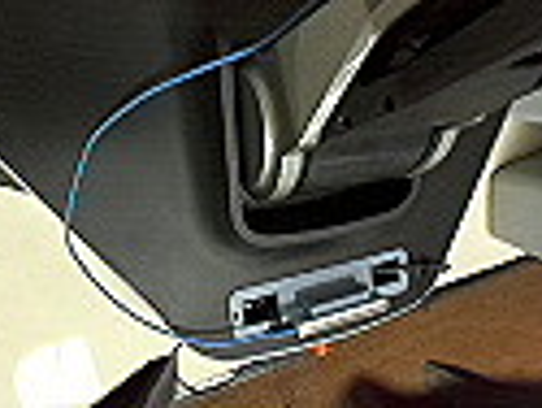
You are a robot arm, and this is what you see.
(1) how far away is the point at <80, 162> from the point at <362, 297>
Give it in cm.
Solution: 30.7 cm
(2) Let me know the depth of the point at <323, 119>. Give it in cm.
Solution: 27.5 cm
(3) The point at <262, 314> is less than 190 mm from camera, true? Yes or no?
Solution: no
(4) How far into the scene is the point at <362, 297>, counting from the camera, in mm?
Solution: 425 mm
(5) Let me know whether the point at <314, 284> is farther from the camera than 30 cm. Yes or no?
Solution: yes
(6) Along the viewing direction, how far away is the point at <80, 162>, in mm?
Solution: 310 mm
